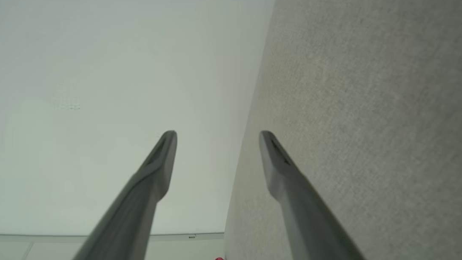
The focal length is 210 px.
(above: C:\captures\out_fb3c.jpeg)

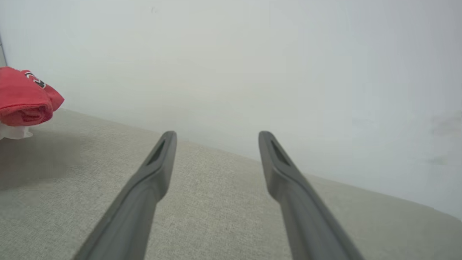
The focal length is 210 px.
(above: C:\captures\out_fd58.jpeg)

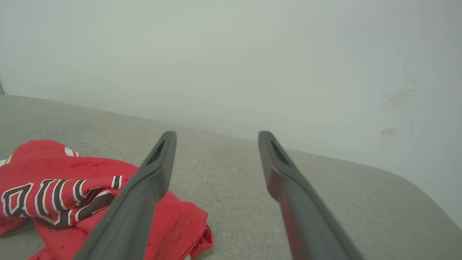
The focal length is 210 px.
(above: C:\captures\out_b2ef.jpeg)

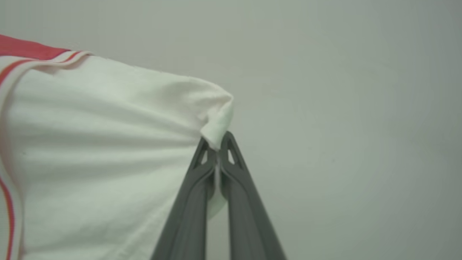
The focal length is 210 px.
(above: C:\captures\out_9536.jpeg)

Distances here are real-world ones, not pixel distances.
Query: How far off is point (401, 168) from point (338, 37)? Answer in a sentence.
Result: My estimate is 0.257 m.
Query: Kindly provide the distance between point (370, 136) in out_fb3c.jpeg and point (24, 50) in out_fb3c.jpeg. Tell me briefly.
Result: Approximately 0.776 m.
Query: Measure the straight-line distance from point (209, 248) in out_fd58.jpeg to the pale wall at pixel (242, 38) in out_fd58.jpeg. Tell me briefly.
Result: roughly 0.446 m
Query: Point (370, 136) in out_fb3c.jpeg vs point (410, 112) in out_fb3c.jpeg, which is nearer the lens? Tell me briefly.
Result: Looks like point (410, 112) in out_fb3c.jpeg.
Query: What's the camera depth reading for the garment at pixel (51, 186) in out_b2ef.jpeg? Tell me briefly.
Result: Approximately 0.186 m.
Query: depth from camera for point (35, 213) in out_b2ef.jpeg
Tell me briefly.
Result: 0.176 m or so.
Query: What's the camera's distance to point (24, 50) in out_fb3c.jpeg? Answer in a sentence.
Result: I'd estimate 0.499 m.
